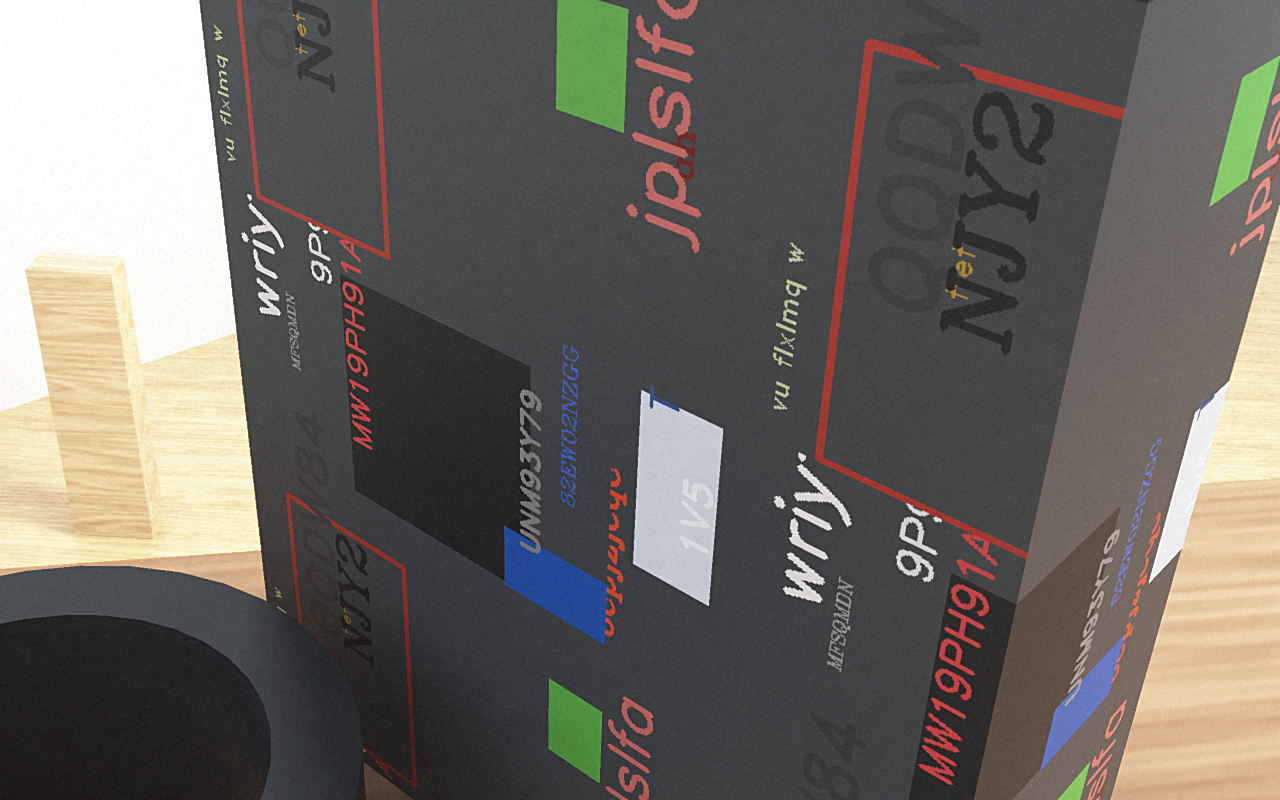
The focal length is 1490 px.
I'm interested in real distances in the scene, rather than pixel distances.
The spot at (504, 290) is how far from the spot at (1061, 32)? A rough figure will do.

approximately 4 inches

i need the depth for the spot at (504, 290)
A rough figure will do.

approximately 8 inches

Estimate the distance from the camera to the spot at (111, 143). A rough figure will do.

approximately 119 inches

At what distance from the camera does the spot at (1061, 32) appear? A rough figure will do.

approximately 6 inches

